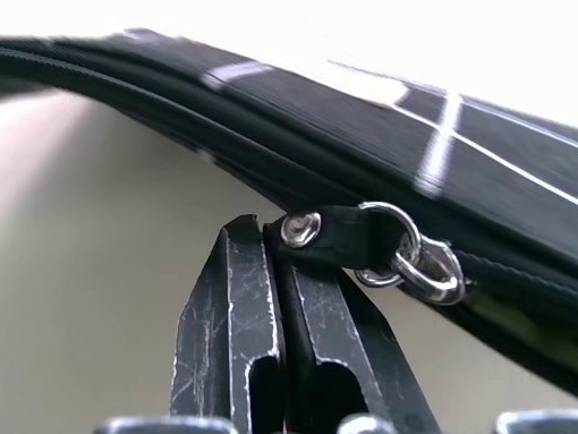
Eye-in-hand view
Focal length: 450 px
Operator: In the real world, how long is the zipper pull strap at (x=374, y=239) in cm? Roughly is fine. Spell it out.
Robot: three centimetres
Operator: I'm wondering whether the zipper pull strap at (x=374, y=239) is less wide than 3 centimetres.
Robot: yes
